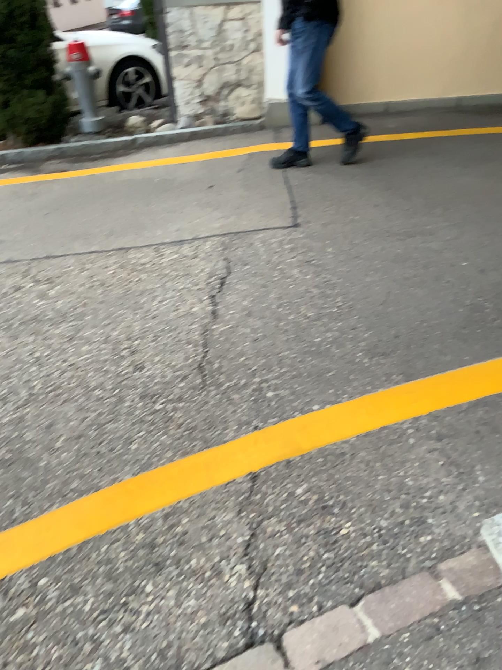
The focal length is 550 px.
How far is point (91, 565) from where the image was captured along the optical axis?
1.47m

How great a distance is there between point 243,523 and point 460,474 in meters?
0.64

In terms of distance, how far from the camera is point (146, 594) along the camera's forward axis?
139cm

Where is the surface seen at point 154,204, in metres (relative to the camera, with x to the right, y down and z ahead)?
(-0.65, -0.84, 3.77)

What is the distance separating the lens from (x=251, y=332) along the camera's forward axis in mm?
2295

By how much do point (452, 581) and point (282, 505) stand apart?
1.55 ft

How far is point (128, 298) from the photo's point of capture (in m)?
2.66

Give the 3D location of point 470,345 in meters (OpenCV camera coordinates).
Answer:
(0.82, 0.07, 2.06)

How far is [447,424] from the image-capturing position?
1753 millimetres

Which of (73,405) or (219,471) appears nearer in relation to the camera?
(219,471)

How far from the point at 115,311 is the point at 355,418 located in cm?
129

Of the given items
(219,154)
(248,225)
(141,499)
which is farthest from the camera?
(219,154)

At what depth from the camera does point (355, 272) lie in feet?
8.63

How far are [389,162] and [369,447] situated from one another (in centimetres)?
281

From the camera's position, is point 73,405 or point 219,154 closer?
point 73,405

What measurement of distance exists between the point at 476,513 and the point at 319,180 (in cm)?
270

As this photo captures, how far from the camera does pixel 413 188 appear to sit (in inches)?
138

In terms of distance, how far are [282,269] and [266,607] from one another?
1.69m

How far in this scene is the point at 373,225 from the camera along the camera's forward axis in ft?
10.1

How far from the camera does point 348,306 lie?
2383 mm

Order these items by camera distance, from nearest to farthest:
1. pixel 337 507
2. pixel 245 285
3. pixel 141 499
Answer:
1. pixel 337 507
2. pixel 141 499
3. pixel 245 285

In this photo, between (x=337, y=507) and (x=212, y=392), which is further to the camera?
(x=212, y=392)

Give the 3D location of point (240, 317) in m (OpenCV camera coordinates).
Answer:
(-0.04, -0.05, 2.40)
